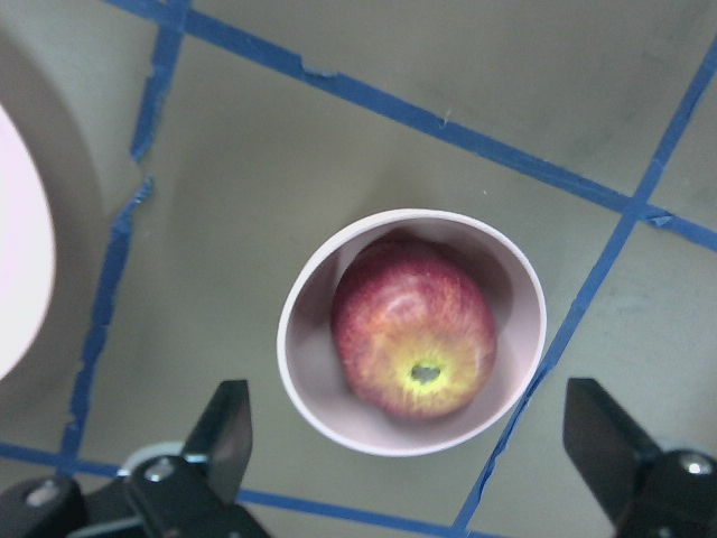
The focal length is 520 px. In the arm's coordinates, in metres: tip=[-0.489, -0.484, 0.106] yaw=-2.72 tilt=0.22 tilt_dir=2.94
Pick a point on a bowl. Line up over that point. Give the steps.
Bowl: at (319, 392)
Where the gripper would land: (374, 319)
Error right in the picture ≈ -0.022 m
Error up in the picture ≈ -0.047 m
Picture right, in the arm's axes = (cos(yaw), sin(yaw)) = (cos(-2.72), sin(-2.72)) = (-0.912, -0.409)
Picture up, in the arm's axes = (-sin(yaw), cos(yaw)) = (0.409, -0.912)
Move = error right × picture right + error up × picture up = -0.022 × (-0.912, -0.409) + (-0.047) × (0.409, -0.912) = (0.001, 0.052) m
New position = tip + move = (-0.489, -0.484) + (0.001, 0.052) = (-0.488, -0.432) m
Distance to move = √(0.001² + 0.052²) = 0.052 m
Lined up before moving (within 0.02 m)? 0.052 ≥ 0.02, so no
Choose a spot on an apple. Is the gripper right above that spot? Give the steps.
Apple: at (411, 319)
Where the gripper would land: (374, 319)
Error right in the picture ≈ 0.014 m
Error up in the picture ≈ 0.000 m
Picture right, in the arm's axes = (cos(yaw), sin(yaw)) = (cos(-2.72), sin(-2.72)) = (-0.912, -0.409)
Picture up, in the arm's axes = (-sin(yaw), cos(yaw)) = (0.409, -0.912)
Move = error right × picture right + error up × picture up = 0.014 × (-0.912, -0.409) + 0.000 × (0.409, -0.912) = (-0.013, -0.006) m
New position = tip + move = (-0.489, -0.484) + (-0.013, -0.006) = (-0.502, -0.490) m
Distance to move = √((-0.013)² + (-0.006)²) = 0.014 m
Lined up (within 0.02 m)? 0.014 < 0.02, so yes
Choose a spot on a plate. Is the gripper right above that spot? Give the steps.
Plate: at (26, 221)
Where the gripper would land: (374, 319)
Error right in the picture ≈ -0.143 m
Error up in the picture ≈ 0.037 m
Picture right, in the arm's axes = (cos(yaw), sin(yaw)) = (cos(-2.72), sin(-2.72)) = (-0.912, -0.409)
Picture up, in the arm's axes = (-sin(yaw), cos(yaw)) = (0.409, -0.912)
Move = error right × picture right + error up × picture up = -0.143 × (-0.912, -0.409) + 0.037 × (0.409, -0.912) = (0.146, 0.025) m
New position = tip + move = (-0.489, -0.484) + (0.146, 0.025) = (-0.343, -0.459) m
Distance to move = √(0.146² + 0.025²) = 0.148 m
Lined up (within 0.02 m)? 0.148 ≥ 0.02, so no
